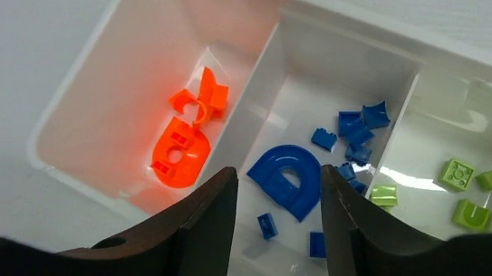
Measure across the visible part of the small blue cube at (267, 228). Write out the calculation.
Real size: about 1.5 cm
Endpoints: (263, 215), (271, 237)
Size in the image = sqrt((271 - 263)^2 + (237 - 215)^2) = 23 px
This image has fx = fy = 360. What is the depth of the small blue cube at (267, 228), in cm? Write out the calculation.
Depth = focal length * real size / size in the image = 360 * 1.5 / 23 = 23.5 cm
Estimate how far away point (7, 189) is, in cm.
28.7
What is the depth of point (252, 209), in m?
0.25
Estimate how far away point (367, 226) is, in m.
0.08
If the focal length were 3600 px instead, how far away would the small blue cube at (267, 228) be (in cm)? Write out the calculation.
Depth = focal length * real size / size in the image = 3600 * 1.5 / 23 = 234.8 cm
